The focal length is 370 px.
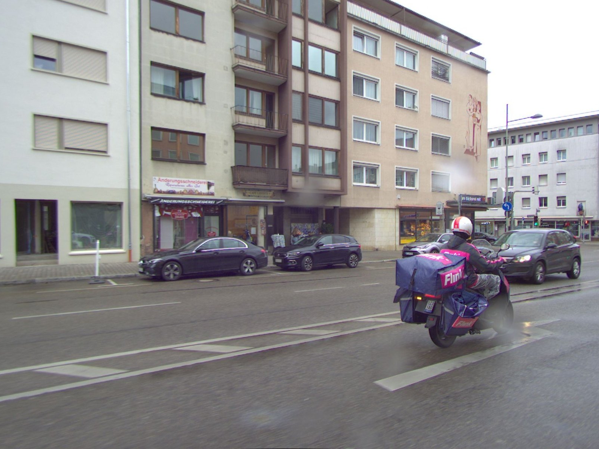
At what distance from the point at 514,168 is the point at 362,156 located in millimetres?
39172

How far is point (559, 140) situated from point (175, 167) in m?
52.0

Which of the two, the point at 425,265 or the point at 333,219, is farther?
the point at 333,219

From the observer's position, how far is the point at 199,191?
1821cm

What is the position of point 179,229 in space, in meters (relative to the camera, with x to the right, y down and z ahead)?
(-7.30, 0.30, 22.09)

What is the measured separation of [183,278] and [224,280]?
1421 mm

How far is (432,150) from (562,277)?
60.1 ft

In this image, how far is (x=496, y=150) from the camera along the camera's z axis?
54.8 meters

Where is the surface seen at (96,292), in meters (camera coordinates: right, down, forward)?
(-5.02, 1.62, 8.97)

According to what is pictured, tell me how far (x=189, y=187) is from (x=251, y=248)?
5848mm

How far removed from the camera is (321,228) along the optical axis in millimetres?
24265

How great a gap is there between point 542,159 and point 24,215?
57.5 meters

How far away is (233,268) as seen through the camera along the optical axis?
14.5m

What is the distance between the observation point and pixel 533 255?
37.6ft

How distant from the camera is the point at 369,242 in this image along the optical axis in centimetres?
2540

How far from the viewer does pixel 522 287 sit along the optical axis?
9.76 metres

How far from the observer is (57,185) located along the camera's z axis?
1467cm

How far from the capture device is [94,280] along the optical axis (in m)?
11.4

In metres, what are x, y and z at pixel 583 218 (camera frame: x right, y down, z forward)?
(40.62, -0.77, 53.92)

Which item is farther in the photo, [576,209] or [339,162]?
[576,209]

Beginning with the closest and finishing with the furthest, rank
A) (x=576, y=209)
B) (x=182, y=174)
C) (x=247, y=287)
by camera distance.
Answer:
(x=247, y=287) → (x=182, y=174) → (x=576, y=209)

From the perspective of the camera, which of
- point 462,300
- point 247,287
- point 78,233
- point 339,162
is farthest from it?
point 339,162

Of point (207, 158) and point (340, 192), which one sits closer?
point (207, 158)
